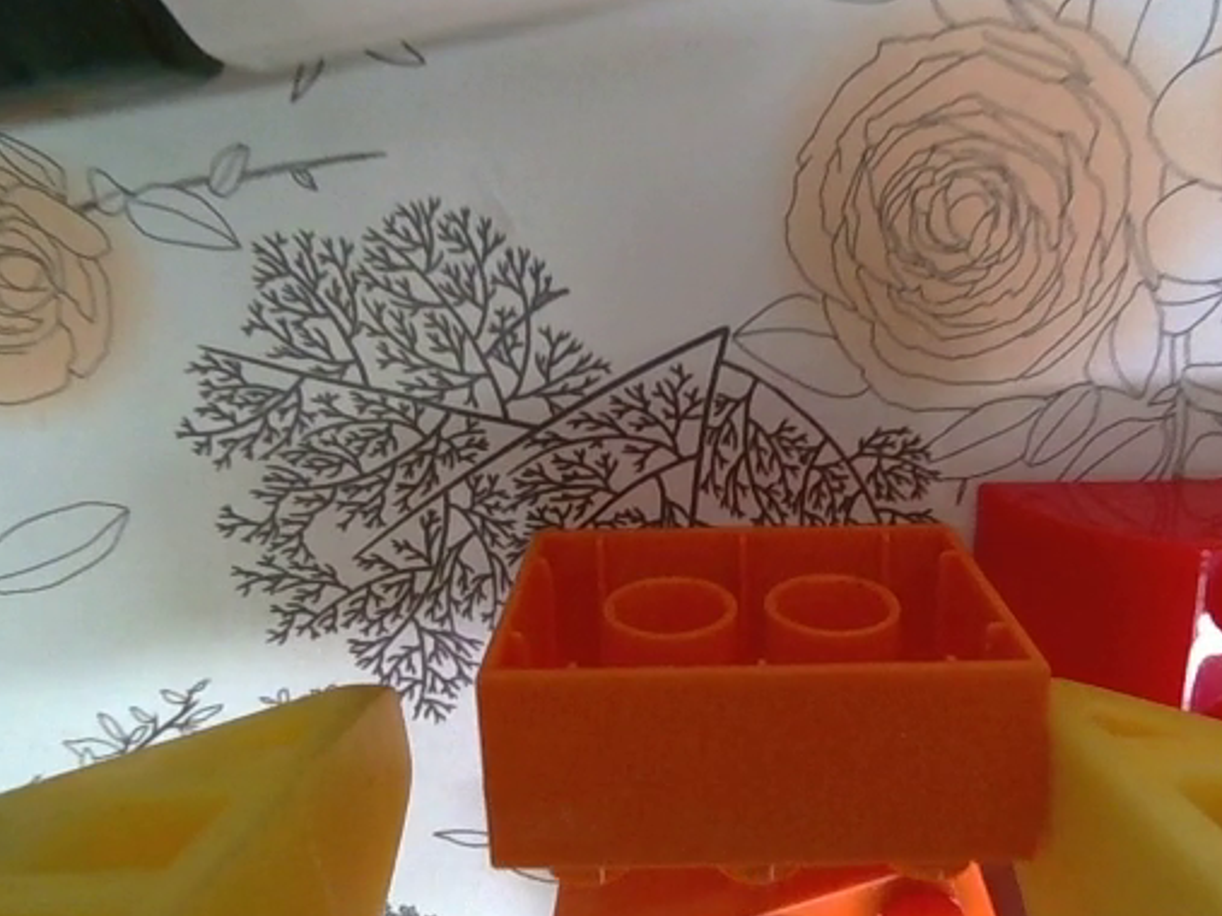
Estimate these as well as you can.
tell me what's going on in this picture a toy building brick sits between two yellow gripper fingers, with a floral-patterned surface behind it.
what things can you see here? there's an upside-down toy brick, a shiny red object, two yellow gripper fingers and a white surface with plant drawings.
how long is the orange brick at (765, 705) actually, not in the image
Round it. 5 cm.
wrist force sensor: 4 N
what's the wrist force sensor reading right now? 4 newtons
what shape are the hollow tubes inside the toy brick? round, like cylinders
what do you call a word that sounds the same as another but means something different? a homophone
